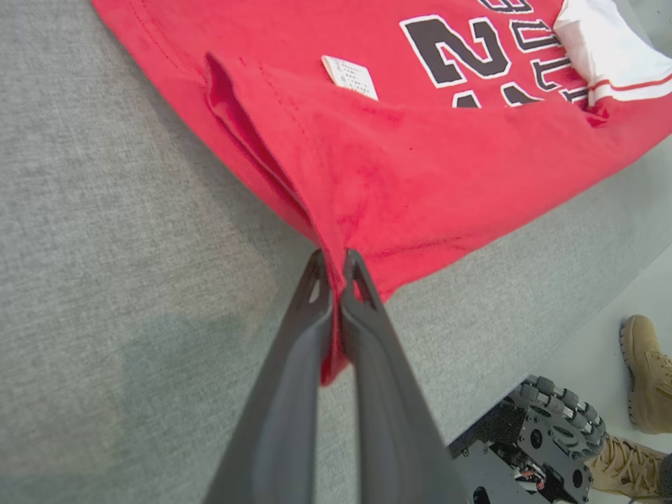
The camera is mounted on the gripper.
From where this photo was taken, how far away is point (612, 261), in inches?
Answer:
roughly 11.1 in
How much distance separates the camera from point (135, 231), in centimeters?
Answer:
roughly 11.4 cm
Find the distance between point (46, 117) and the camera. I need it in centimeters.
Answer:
roughly 10.6 cm
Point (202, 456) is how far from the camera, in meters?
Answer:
roughly 0.120 m
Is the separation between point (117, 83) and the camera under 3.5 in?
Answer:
no
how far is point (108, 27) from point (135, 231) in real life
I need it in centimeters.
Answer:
roughly 7.9 cm
